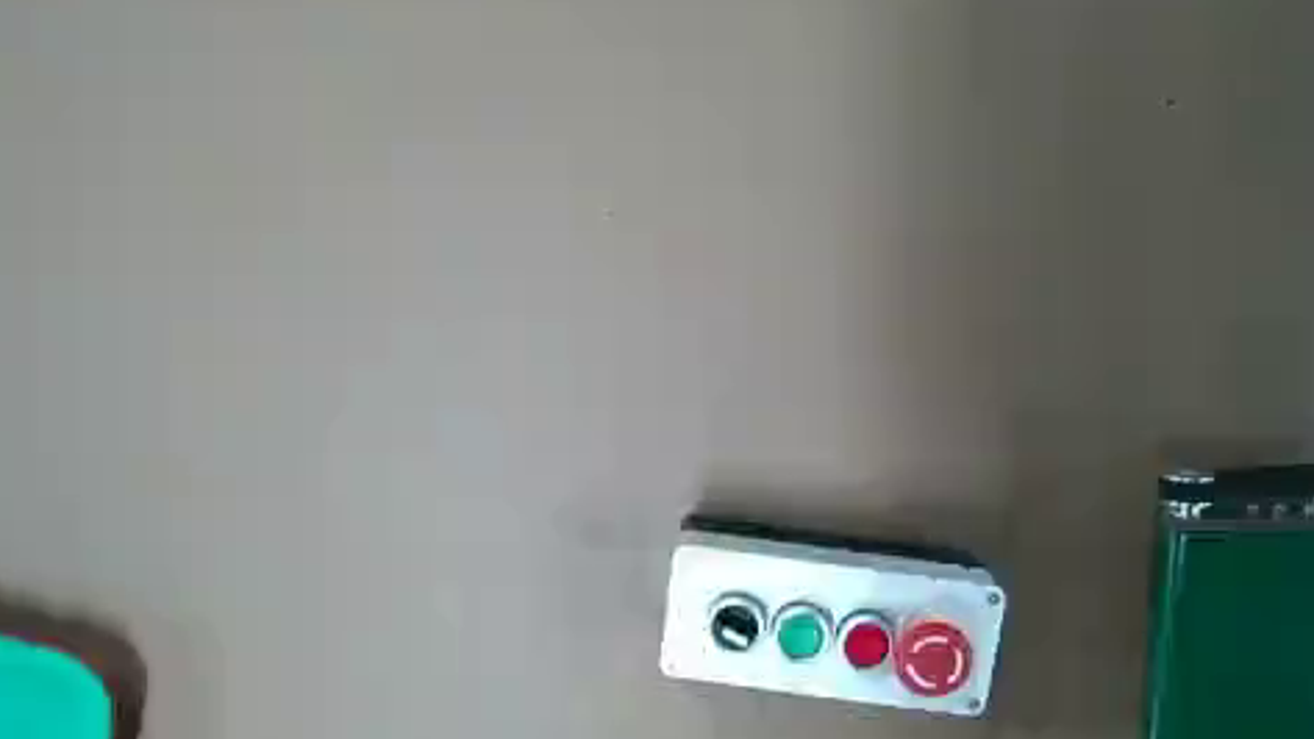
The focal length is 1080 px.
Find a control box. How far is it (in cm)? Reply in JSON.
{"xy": [787, 612], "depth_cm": 54.3}
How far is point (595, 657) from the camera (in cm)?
62.8
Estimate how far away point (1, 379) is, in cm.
60.6
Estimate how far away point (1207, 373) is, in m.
0.588
